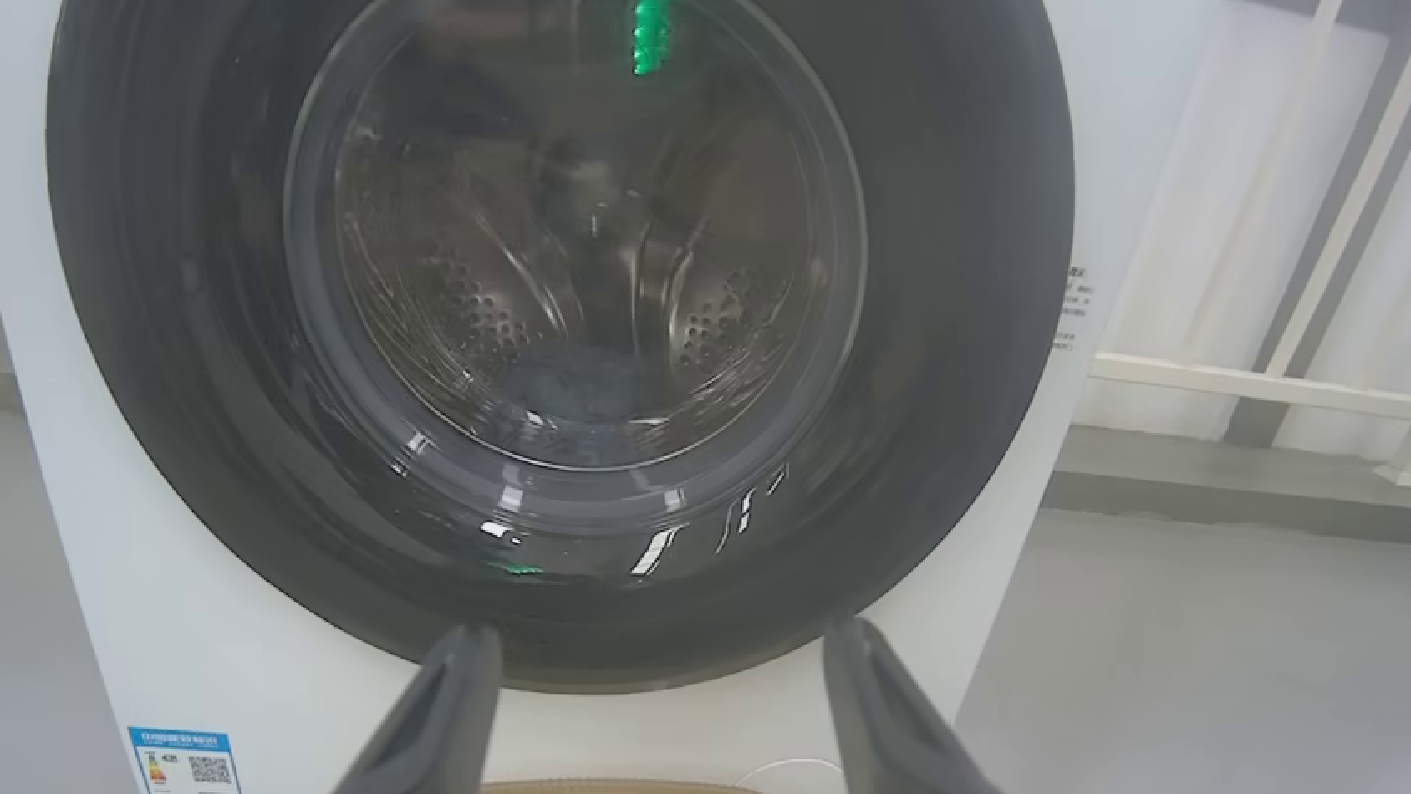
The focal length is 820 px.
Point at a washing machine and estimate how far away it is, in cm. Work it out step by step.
Position in the image: (560, 238)
Edge pixels: (19, 380), (1080, 380)
Span in the image = 1080 - 19 = 1061 px
True span ~ 56.2 cm
Distance from the camera = focal length * true span / span in the image = 820 * 56.2 / 1061 = 43.4 cm
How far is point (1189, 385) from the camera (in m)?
1.384
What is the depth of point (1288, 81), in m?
1.180
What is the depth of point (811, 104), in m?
0.363
